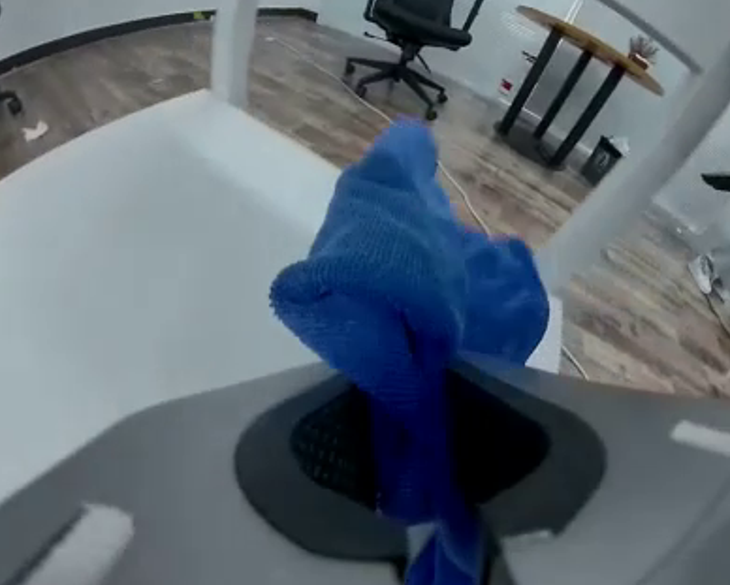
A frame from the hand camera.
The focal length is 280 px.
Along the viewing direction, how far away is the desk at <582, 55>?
Depth: 39.9 inches.

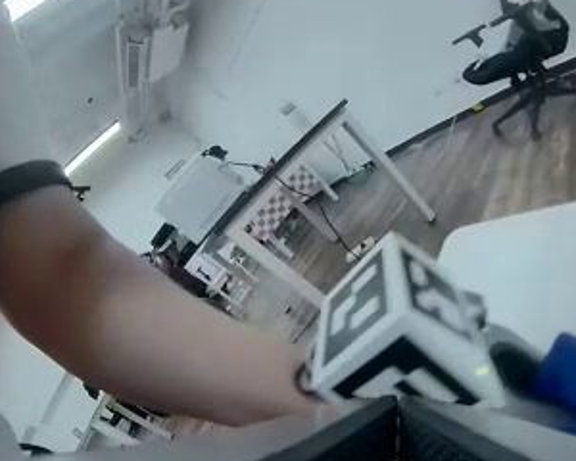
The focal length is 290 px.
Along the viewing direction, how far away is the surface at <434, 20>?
Depth: 69.6 inches.

